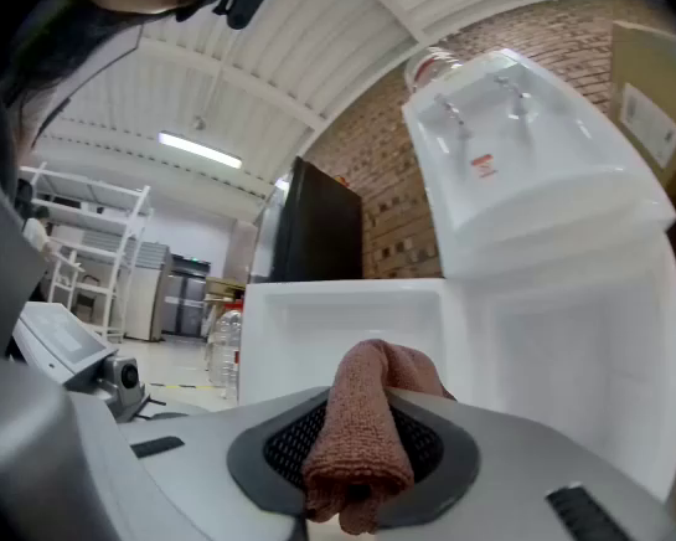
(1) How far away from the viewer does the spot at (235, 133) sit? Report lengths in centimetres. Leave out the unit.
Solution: 234
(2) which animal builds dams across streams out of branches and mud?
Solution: beavers build dams out of branches and mud.
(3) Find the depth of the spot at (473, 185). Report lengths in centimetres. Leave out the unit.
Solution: 23
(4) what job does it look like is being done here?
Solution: wiping or cleaning a white appliance
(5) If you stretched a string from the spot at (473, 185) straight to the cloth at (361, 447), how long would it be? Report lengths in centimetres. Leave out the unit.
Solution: 33
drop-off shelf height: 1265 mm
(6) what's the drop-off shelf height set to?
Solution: the drop-off shelf height is 1265 mm.
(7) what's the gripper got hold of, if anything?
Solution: a brownish-pink cloth
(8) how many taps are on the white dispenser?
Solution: two
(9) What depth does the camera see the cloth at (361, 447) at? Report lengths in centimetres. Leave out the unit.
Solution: 4
